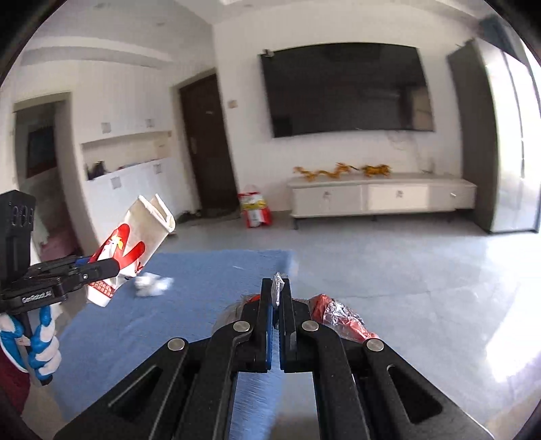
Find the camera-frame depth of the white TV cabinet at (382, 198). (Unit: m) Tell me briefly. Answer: The white TV cabinet at (382, 198) sits about 1.55 m away.
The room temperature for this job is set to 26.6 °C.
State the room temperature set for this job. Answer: The room temperature is set to 26.6 °C.
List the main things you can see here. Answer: There are black grippers, a white and red bag, a blue surface, a wall-mounted TV, a low white cabinet, a dark door and a red-and-yellow sack.
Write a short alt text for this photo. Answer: A black gripper reaches into a bright room with white walls, a grey floor and a big dark screen on the wall.
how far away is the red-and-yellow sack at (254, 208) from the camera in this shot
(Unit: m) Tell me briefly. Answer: The camera is 1.95 m from the red-and-yellow sack at (254, 208).
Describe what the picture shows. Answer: Black robotic grippers are seen in a spacious room, with one at the left beside a white and red bag, while a large TV hangs above a low white cabinet in the background.
